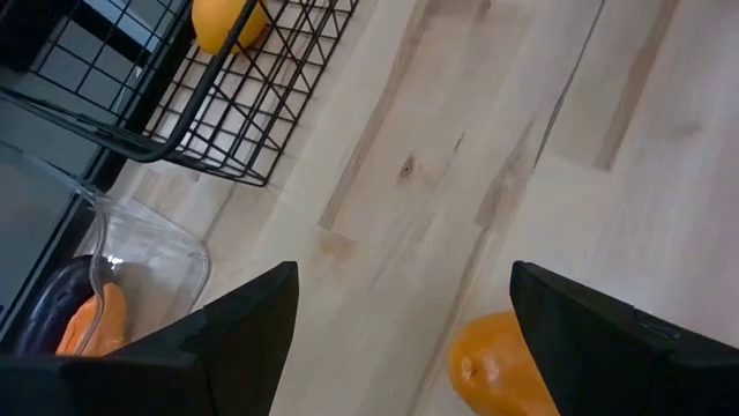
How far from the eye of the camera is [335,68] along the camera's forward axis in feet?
1.08

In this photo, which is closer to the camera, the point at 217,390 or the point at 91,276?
the point at 217,390

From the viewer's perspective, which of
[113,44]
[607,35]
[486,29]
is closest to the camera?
[607,35]

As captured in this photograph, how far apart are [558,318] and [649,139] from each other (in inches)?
8.67

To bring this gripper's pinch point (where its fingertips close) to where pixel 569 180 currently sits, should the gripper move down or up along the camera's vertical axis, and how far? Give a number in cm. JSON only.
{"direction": "up", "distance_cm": 3.9}

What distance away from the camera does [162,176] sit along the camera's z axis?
35.7 cm

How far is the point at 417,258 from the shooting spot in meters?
0.27

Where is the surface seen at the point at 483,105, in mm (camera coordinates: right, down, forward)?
(83, -79, 279)

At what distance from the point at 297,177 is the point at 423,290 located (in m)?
0.14

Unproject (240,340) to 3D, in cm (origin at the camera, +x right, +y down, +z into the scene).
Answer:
(-2.5, 2.4, 7.0)

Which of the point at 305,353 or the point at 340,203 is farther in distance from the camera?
the point at 340,203

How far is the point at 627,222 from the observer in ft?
0.76

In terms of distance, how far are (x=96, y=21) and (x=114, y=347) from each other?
287mm

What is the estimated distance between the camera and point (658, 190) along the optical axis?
23.1 centimetres

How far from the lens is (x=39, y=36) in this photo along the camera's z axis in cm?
31.2

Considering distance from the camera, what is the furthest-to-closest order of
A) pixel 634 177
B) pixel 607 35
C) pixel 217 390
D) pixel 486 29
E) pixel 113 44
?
pixel 113 44 > pixel 486 29 > pixel 607 35 > pixel 634 177 > pixel 217 390

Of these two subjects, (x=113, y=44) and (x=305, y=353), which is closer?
(x=305, y=353)

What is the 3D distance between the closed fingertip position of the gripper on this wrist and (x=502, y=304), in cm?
15.6

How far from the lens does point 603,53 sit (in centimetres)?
26.2

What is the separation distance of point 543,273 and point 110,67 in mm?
426

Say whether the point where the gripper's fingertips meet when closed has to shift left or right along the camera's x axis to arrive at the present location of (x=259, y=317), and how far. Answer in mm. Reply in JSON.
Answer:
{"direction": "left", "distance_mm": 34}

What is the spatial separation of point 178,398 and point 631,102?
298 mm

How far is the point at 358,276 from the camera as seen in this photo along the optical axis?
27.4 cm

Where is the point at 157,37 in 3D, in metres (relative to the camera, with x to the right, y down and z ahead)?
(-0.214, -0.173, 0.368)

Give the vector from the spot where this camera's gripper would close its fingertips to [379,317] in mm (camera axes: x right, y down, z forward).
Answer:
(-5, 55, 153)

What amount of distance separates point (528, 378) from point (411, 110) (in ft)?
0.67

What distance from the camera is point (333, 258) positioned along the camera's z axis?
0.932 feet
